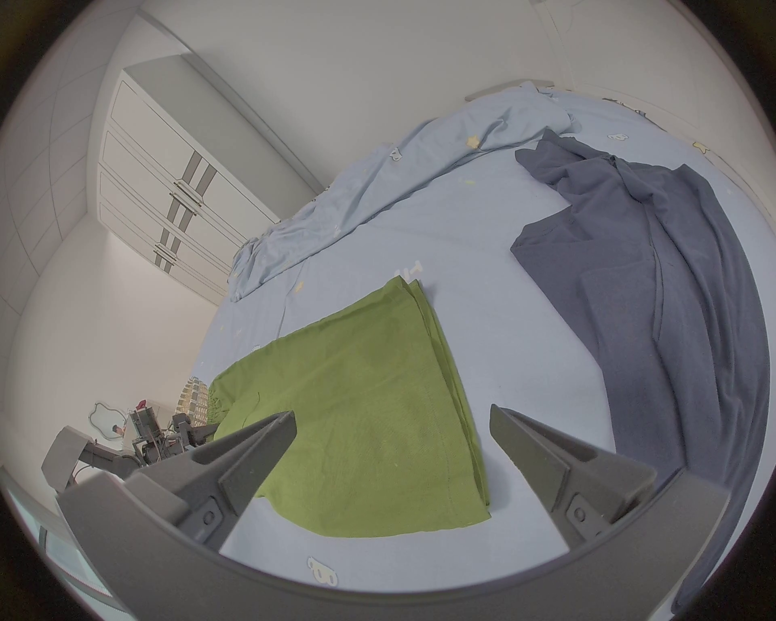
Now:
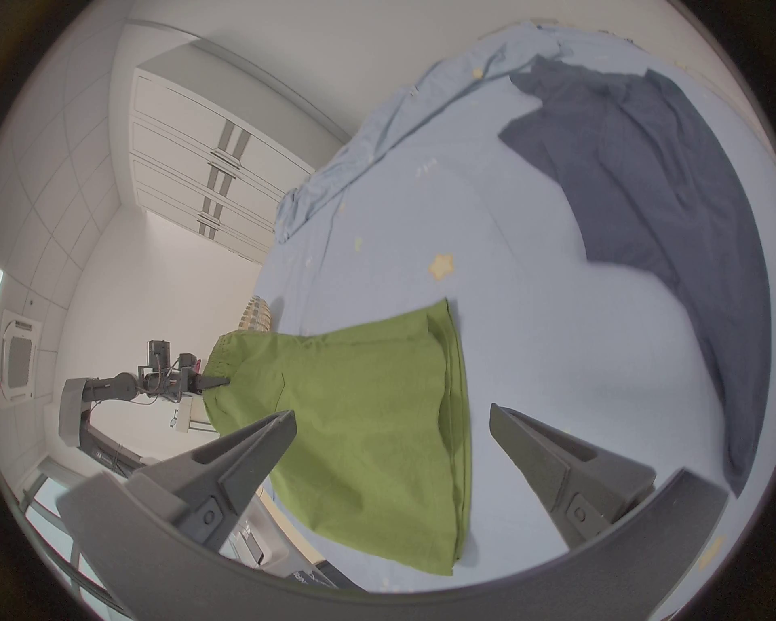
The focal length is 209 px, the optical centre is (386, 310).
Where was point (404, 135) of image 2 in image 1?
[379, 208]
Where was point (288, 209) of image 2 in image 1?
[245, 263]
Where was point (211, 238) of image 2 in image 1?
[167, 271]
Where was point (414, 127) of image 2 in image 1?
[392, 200]
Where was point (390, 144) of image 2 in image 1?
[361, 218]
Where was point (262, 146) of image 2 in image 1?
[227, 185]
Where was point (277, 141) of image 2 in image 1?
[243, 183]
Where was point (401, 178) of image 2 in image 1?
[371, 276]
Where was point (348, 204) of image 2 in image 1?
[305, 288]
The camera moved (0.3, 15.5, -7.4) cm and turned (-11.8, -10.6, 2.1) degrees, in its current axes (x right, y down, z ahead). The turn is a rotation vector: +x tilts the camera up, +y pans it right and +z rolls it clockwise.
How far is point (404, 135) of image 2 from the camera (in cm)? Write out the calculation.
Same point in image 1: (379, 208)
Lens distortion: too large to triangulate
Depth ≈ 46.6 cm
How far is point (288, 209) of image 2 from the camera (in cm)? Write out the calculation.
Same point in image 1: (245, 263)
Lens distortion: too large to triangulate
Depth ≈ 101.2 cm
